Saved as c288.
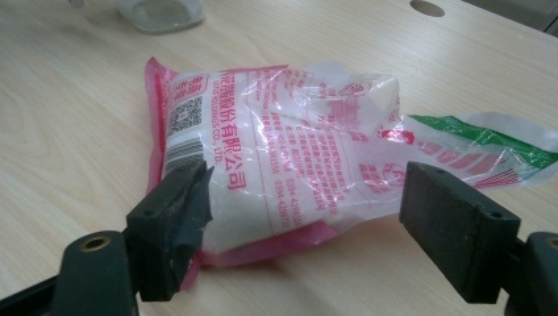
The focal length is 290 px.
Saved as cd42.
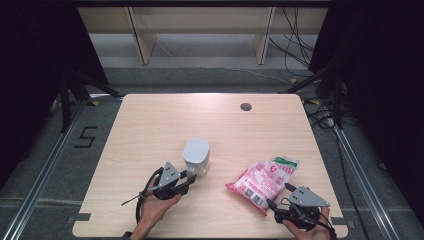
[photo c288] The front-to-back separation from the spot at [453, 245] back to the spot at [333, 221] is 50 millimetres.
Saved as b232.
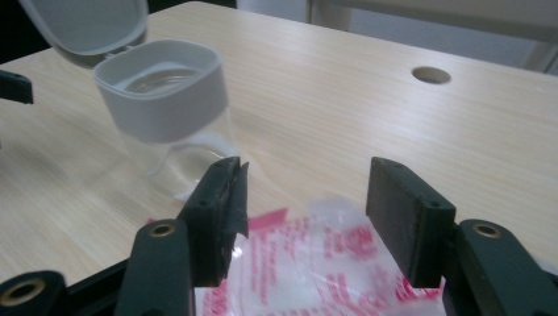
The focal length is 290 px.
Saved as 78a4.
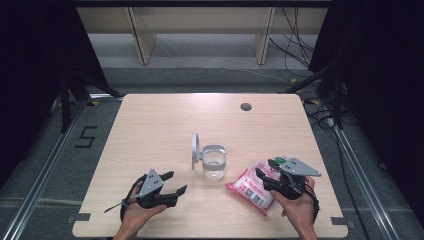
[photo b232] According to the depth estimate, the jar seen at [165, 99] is 172 millimetres from the camera.
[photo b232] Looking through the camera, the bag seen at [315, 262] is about 156 millimetres away.
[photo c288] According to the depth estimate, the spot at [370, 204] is 127 millimetres from the camera.
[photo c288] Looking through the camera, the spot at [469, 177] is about 134 millimetres away.
